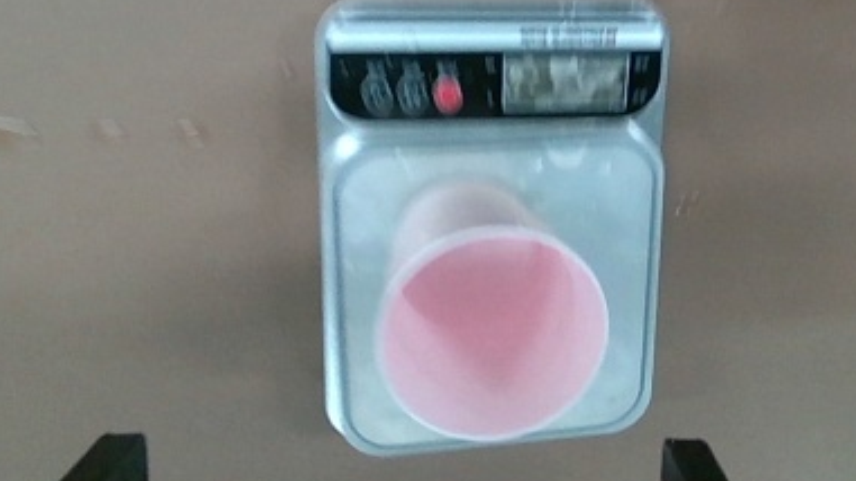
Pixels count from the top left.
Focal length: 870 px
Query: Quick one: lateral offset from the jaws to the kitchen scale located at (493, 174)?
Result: 0.022 meters right to line up with the kitchen scale.
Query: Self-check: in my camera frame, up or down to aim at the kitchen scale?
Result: Up, in the camera frame.
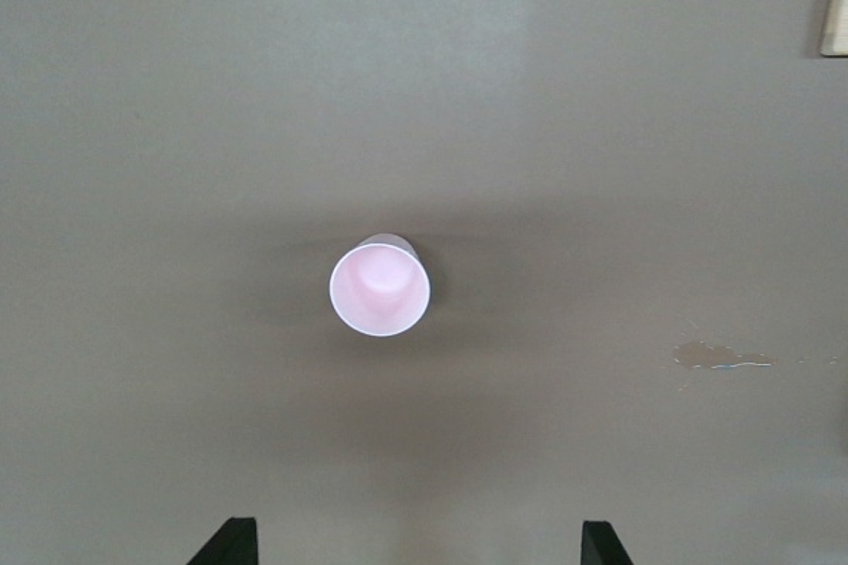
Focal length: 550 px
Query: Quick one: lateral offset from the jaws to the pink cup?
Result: 0.062 meters left to line up with the pink cup.
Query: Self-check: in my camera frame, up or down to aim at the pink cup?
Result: Up, in the camera frame.
